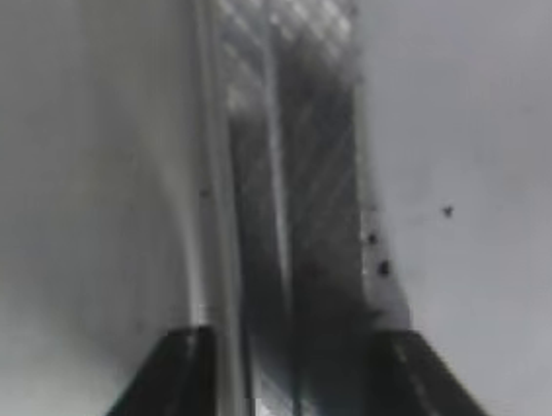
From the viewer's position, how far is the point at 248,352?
121 mm

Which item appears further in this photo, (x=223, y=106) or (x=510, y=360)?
(x=510, y=360)

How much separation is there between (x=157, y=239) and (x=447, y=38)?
4.4cm

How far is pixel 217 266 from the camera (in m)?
0.123

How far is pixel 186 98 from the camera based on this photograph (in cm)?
11.6

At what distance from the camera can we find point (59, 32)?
0.363 ft

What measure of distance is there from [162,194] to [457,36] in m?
0.042

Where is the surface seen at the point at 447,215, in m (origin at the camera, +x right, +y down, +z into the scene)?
(0.023, 0.001, 0.127)

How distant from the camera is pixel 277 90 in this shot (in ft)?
0.360

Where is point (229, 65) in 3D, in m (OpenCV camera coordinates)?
(-0.005, -0.016, 0.109)

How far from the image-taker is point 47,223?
0.117 metres

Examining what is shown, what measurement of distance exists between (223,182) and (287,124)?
0.038 ft

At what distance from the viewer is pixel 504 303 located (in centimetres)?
13.3

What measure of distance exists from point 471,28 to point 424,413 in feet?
0.160

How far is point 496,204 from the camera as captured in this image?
12.7 centimetres

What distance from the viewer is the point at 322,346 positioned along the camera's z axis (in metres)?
0.121

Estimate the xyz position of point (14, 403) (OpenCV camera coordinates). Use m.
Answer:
(-0.033, 0.025, 0.124)

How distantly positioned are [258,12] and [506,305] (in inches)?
2.17

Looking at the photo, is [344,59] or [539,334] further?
[539,334]

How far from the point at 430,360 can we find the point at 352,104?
3.1cm
